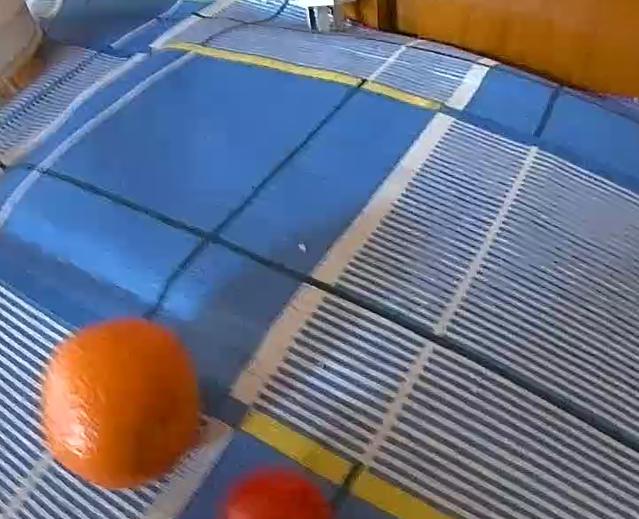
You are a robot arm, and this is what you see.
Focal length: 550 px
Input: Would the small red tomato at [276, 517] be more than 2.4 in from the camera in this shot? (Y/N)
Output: Y.
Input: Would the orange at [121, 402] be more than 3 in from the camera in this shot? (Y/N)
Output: Y.
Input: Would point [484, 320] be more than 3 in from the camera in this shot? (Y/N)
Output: Y.
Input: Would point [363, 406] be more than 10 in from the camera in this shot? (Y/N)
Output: N.
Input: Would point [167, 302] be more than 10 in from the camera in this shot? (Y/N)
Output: N.
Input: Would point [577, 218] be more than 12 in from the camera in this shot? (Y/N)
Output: N.
